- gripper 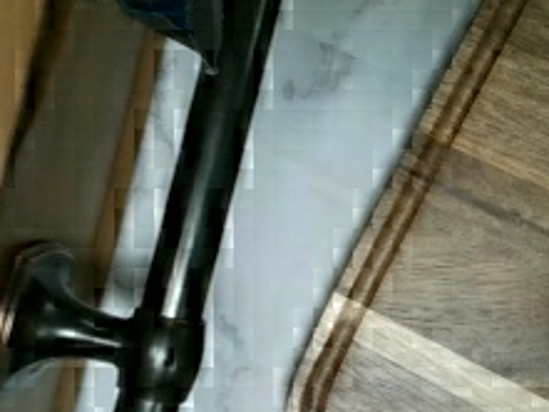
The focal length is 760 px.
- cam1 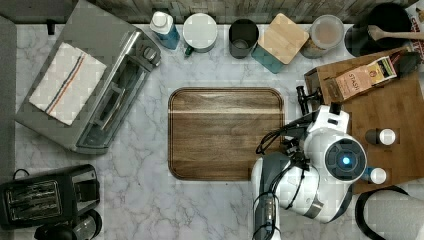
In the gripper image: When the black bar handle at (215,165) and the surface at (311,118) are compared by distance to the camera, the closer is the black bar handle at (215,165).
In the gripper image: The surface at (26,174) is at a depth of 0.226 metres.
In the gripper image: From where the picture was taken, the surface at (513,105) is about 0.306 metres away.
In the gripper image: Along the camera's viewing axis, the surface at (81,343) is 0.248 metres out.
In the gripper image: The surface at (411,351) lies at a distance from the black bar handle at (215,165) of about 0.118 metres.
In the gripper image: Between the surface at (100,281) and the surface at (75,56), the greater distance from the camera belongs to the surface at (100,281).
